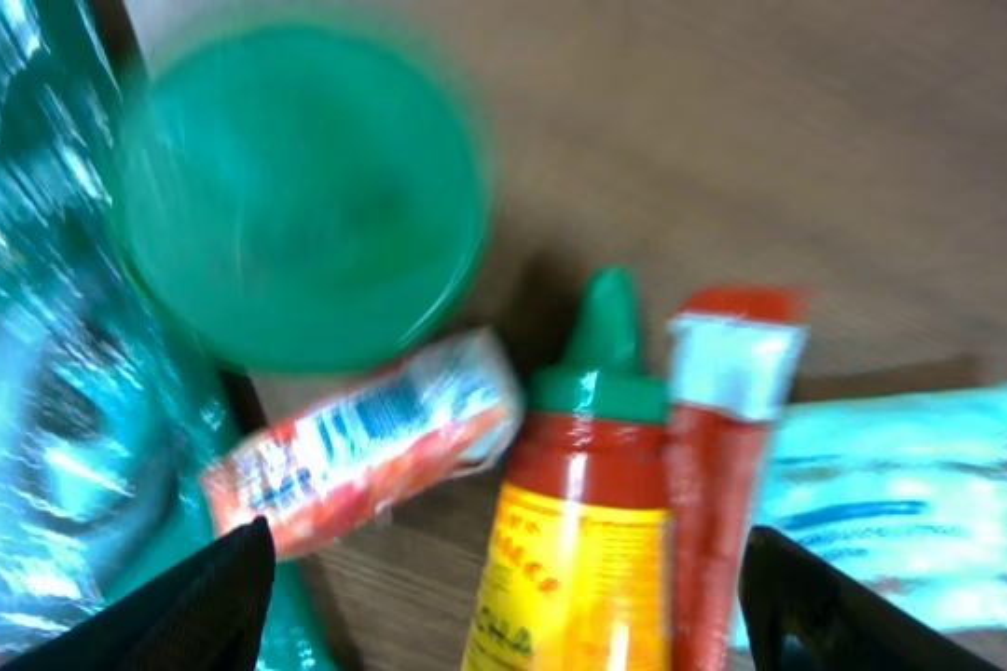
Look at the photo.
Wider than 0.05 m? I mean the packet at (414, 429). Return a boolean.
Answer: false
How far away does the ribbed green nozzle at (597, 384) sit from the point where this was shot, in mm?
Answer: Roughly 156 mm.
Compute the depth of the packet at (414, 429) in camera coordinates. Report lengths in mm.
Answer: Its depth is about 136 mm.
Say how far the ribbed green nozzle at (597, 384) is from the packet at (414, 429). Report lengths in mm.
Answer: Approximately 49 mm.
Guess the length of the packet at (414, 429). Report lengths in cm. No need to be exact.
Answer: I'd say 7 cm.
